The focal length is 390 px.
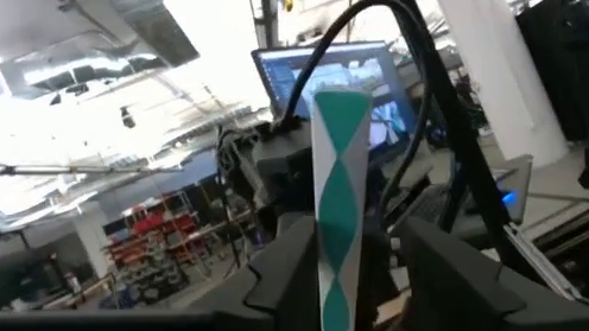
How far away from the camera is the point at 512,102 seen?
12.155 feet

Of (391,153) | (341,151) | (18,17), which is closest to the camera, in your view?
(341,151)

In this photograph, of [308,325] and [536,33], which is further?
[536,33]

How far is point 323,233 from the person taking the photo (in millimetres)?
107

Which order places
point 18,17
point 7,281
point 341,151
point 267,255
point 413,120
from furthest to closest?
1. point 7,281
2. point 18,17
3. point 413,120
4. point 341,151
5. point 267,255

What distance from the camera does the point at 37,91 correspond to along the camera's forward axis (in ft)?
11.561

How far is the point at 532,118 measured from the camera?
364.3 cm

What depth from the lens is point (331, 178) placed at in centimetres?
10.2

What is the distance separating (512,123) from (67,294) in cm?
477.1

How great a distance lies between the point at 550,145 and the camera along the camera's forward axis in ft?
11.992

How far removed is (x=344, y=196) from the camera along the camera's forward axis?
0.103 m

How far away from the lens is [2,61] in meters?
3.470

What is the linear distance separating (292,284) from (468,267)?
34 mm

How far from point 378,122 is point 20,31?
3.345m

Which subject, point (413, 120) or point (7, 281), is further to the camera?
point (7, 281)

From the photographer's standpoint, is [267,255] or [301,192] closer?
[267,255]

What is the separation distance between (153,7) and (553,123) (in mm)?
3992

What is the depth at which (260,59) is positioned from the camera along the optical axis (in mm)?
977

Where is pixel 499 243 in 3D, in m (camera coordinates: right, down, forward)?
(0.357, 0.137, 0.639)

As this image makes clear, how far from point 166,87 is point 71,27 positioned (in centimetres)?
124.6

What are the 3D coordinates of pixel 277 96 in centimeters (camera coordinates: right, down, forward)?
(-4.1, -17.3, 97.3)

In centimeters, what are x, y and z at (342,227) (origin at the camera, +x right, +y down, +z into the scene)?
(1.3, 1.7, 10.6)

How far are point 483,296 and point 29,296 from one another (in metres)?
4.587
